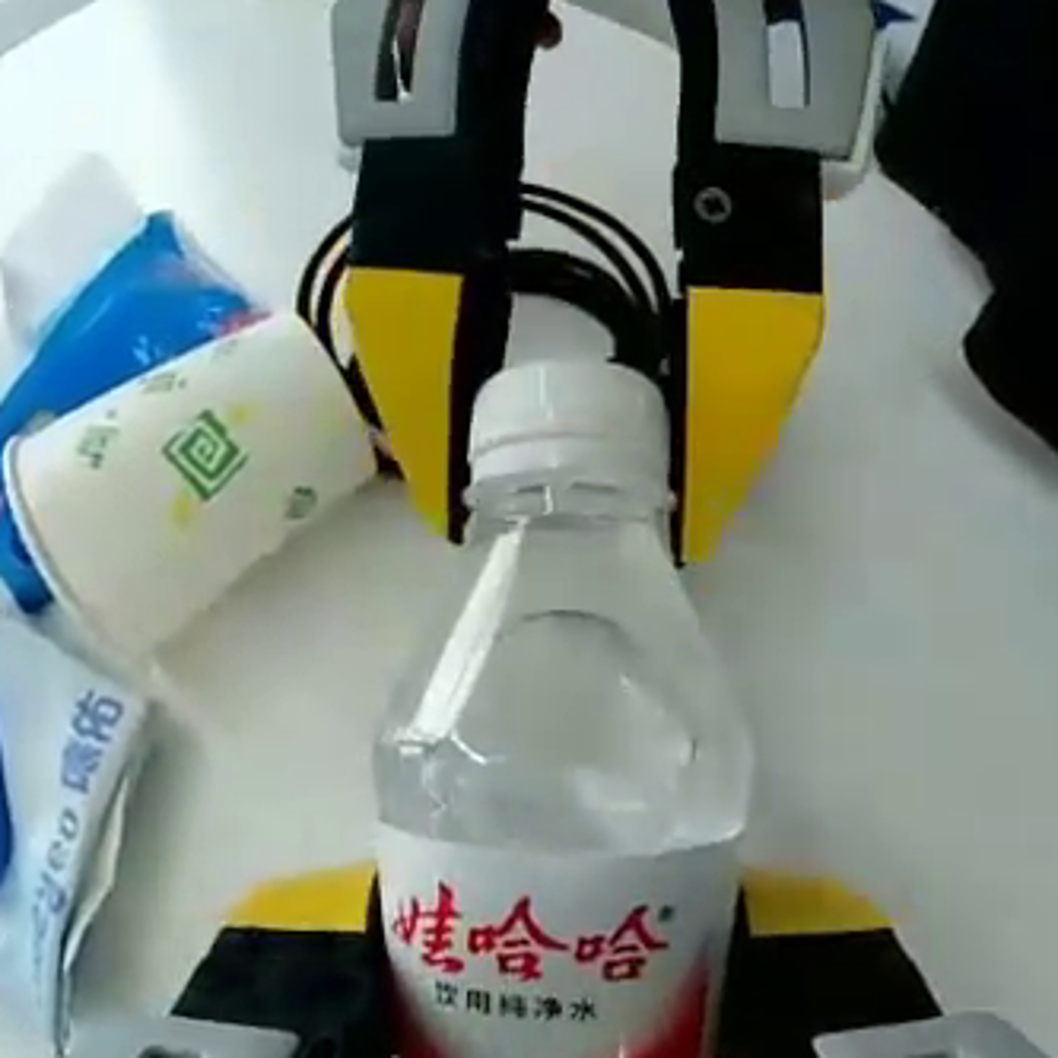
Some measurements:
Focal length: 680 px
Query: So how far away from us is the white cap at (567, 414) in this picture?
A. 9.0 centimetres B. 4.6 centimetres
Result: A
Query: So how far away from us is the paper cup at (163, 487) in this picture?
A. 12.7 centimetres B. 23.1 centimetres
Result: A
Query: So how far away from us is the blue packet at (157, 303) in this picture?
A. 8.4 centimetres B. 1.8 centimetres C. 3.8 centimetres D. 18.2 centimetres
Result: D
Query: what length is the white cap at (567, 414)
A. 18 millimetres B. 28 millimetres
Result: B
